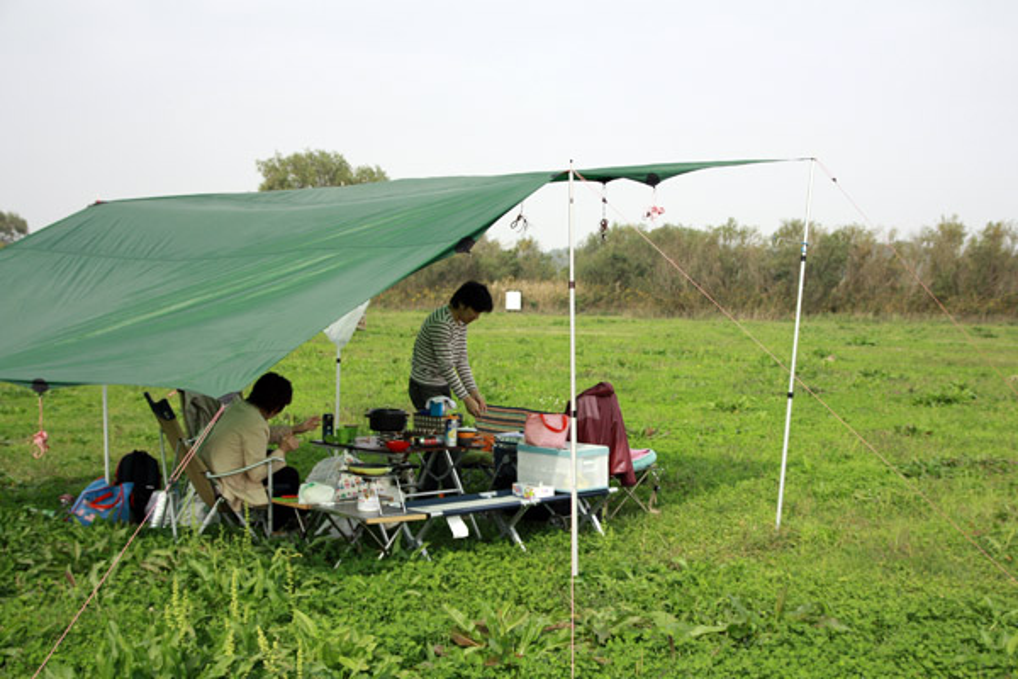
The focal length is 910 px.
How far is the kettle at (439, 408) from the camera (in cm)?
564.8
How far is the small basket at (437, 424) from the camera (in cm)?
566.4
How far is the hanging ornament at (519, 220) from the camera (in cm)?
585.5
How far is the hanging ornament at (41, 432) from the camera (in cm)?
387.7
